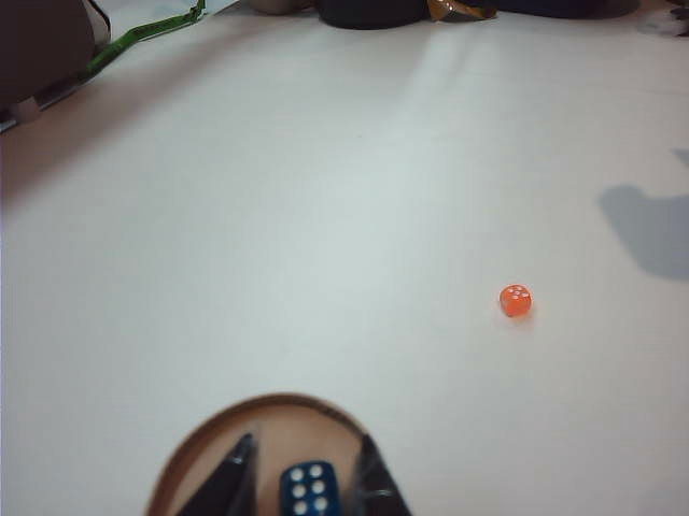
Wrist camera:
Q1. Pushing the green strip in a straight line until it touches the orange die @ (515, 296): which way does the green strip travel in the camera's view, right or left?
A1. Right

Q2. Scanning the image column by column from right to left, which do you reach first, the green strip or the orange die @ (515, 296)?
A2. The orange die

